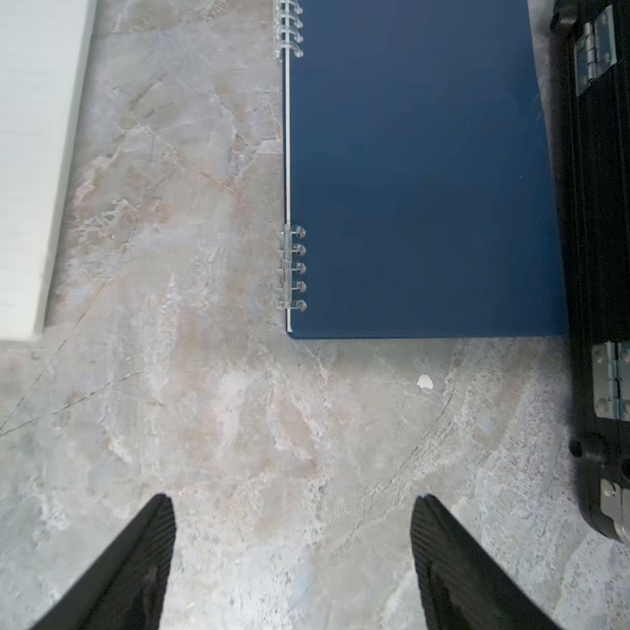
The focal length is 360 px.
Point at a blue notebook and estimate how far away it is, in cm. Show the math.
Location: (422, 236)
Opposite edges: (285, 170), (549, 164)
Apparent size = √((549 − 285)² + (170 − 164)²) = 264 px
Real size ≈ 15.9 cm
Distance from the camera = focal length × real size ÷ apparent size = 360 × 15.9 ÷ 264 = 21.7 cm
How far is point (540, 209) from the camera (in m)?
0.211
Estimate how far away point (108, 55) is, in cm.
21.9
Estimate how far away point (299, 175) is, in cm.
21.0
